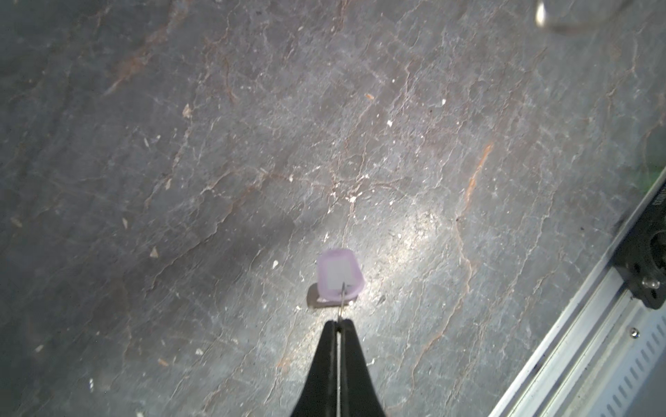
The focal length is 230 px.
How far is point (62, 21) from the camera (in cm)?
14.0
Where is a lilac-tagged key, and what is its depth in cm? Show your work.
Position in the image: (336, 256)
Edge pixels: (317, 275), (362, 275)
Size in the image = 362 − 317 = 45 px
Actual size ≈ 3.3 cm
Distance = focal length × actual size ÷ size in the image = 230 × 3.3 ÷ 45 = 16.9 cm
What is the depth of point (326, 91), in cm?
17.5
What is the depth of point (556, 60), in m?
0.224
